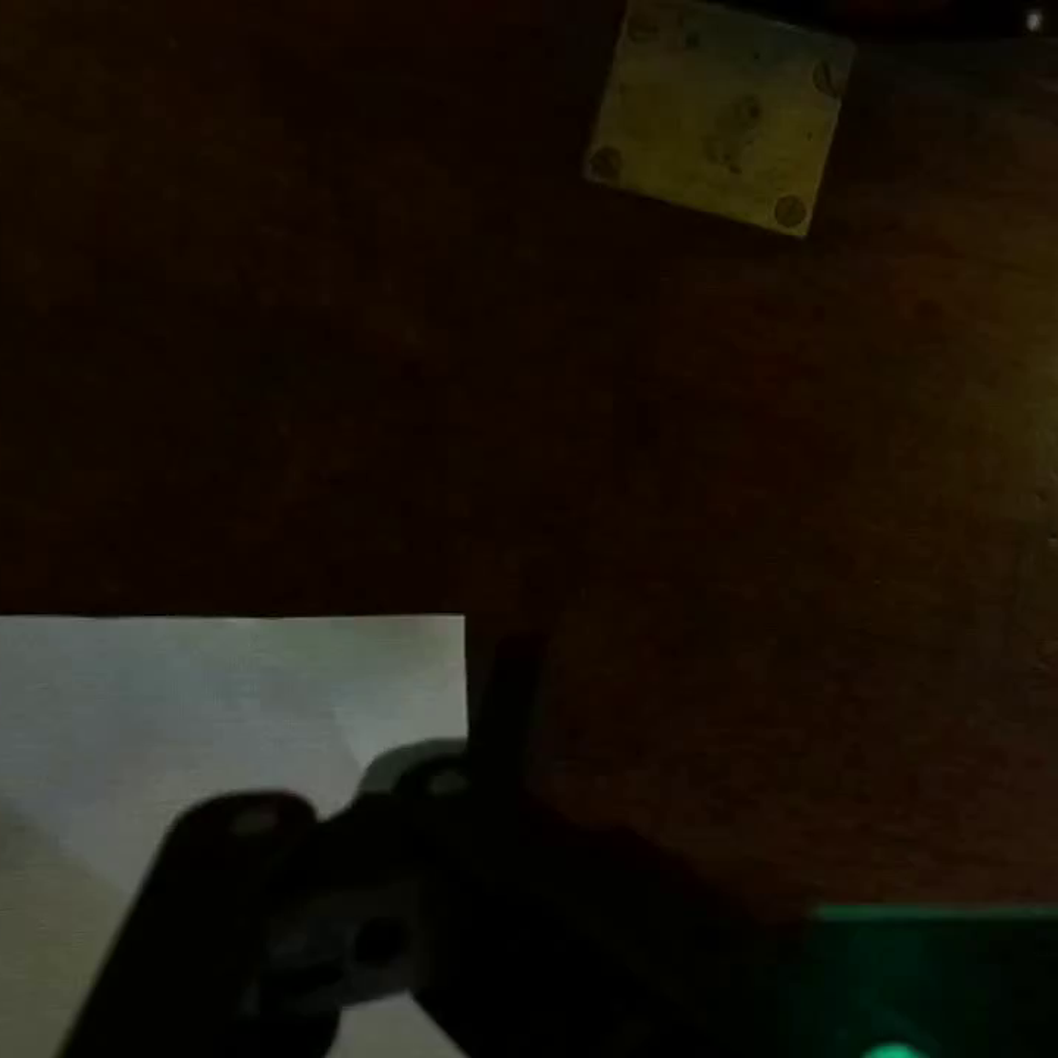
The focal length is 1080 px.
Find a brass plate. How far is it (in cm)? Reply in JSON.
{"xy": [717, 115], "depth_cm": 35.6}
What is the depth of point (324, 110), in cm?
36.1
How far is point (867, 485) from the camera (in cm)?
37.6
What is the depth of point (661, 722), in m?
0.392
